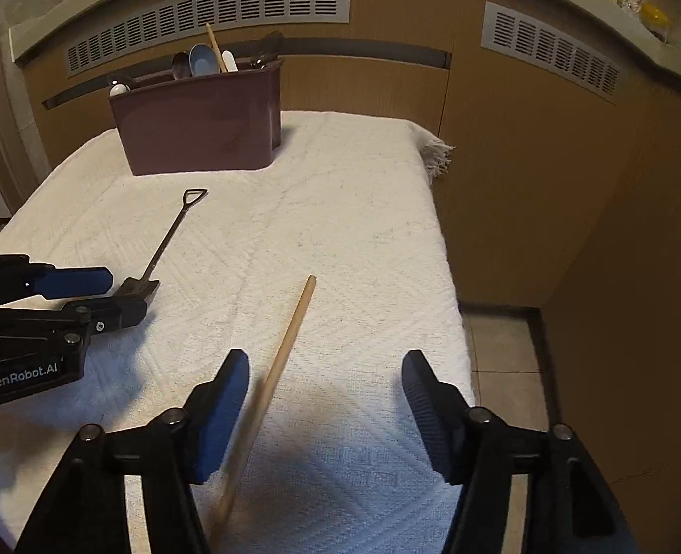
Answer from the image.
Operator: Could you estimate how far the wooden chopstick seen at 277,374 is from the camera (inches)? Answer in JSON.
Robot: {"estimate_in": 5.8}
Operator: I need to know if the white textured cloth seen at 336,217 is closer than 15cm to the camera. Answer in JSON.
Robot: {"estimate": false}
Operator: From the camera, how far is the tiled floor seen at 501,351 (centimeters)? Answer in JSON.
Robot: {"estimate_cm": 74.6}
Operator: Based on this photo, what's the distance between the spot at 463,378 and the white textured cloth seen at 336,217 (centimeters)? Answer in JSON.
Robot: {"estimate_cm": 15.1}
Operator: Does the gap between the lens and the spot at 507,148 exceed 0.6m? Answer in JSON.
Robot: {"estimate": false}
